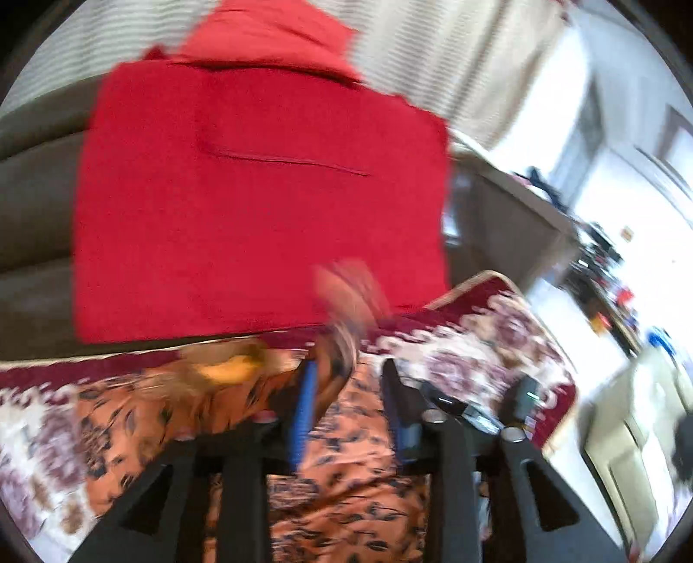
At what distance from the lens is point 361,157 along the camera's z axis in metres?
0.52

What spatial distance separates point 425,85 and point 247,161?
32.30 inches

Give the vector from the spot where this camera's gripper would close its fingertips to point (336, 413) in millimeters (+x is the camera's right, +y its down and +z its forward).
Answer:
(-12, 139, 239)

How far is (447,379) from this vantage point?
54.3cm

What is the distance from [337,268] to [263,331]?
19.2 cm

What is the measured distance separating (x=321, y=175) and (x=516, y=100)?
1.36 m

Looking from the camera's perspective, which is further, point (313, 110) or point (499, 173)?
point (499, 173)

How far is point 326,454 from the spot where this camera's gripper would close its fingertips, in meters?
0.26

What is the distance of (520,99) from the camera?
91.8 cm

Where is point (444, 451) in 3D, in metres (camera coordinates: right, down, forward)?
(0.028, 0.044, 0.063)

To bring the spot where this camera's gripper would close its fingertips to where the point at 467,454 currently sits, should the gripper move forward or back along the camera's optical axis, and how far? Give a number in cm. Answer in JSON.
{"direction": "back", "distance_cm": 7.0}

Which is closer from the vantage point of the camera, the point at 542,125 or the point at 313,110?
the point at 313,110

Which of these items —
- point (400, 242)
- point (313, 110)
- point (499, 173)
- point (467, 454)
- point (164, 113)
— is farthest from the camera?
point (499, 173)

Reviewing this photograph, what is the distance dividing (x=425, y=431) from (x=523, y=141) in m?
1.87

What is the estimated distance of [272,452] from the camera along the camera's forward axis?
0.06m

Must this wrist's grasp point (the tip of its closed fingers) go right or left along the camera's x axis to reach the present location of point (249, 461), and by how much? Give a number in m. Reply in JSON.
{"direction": "left", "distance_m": 0.026}

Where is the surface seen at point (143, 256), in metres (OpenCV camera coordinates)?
(-0.317, -0.063, 0.329)

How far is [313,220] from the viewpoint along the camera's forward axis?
0.49 m

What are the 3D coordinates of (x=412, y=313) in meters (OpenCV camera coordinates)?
(0.175, 0.045, 0.680)

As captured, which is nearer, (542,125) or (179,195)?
(179,195)

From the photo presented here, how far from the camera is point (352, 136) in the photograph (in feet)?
1.61

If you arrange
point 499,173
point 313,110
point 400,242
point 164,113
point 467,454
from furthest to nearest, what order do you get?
point 499,173 → point 400,242 → point 313,110 → point 164,113 → point 467,454

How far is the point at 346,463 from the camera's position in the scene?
1.034 feet

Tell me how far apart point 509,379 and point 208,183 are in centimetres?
82.4

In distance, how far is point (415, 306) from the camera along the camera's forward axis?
2.275 ft

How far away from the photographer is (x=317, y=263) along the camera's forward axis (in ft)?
1.69

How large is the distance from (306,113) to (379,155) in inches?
7.57
